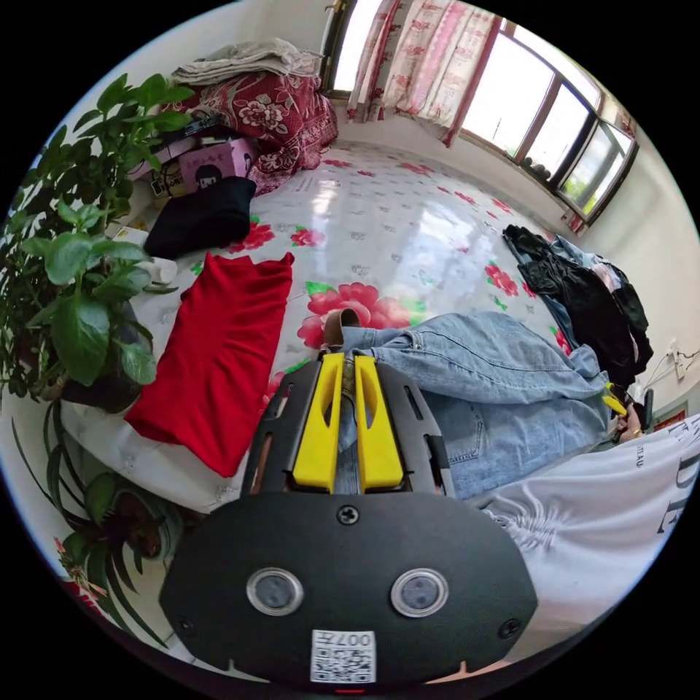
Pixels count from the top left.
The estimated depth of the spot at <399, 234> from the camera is 19 inches.
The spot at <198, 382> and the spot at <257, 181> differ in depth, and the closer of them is the spot at <198, 382>.
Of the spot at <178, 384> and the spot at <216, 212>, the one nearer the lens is the spot at <178, 384>.
